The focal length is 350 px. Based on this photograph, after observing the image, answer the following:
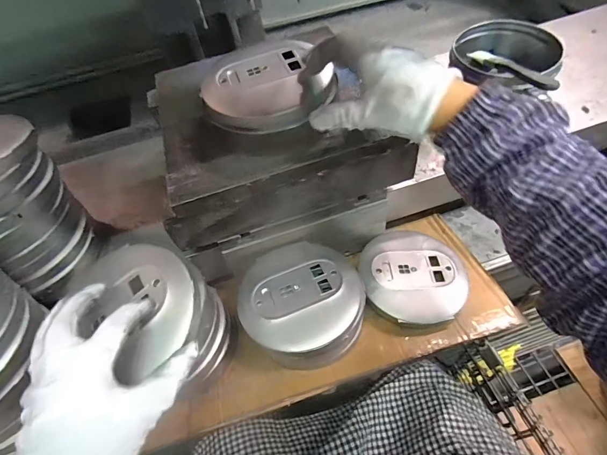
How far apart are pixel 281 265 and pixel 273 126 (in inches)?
6.49

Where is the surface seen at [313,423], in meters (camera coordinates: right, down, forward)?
(0.017, 0.331, 0.601)

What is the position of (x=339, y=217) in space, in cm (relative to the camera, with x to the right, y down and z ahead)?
(4.5, -1.3, 45.0)

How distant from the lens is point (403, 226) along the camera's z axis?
0.548m

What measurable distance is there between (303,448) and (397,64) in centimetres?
55.6

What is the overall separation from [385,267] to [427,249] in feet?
0.214

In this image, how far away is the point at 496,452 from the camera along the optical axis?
49.3cm

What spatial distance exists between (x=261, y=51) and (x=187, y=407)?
0.404 m

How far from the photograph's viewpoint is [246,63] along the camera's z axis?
373mm

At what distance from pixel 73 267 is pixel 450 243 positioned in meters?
0.494

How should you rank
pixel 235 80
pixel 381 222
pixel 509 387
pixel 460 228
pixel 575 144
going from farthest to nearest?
pixel 509 387 → pixel 460 228 → pixel 381 222 → pixel 235 80 → pixel 575 144

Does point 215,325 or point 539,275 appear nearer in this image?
point 539,275

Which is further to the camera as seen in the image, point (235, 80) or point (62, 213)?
point (62, 213)

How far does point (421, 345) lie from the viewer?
409 millimetres

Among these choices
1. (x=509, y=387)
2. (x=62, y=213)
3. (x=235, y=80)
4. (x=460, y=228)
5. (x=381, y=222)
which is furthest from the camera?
(x=509, y=387)

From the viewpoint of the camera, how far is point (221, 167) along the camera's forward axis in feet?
1.147

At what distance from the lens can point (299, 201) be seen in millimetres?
395

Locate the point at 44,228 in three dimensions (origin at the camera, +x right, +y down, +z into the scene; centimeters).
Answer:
(-28.0, 0.1, 38.5)

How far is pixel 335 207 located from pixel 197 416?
0.284 meters

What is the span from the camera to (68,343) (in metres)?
0.249

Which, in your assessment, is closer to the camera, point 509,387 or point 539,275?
point 539,275

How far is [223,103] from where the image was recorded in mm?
346

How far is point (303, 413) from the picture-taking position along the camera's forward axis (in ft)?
2.042
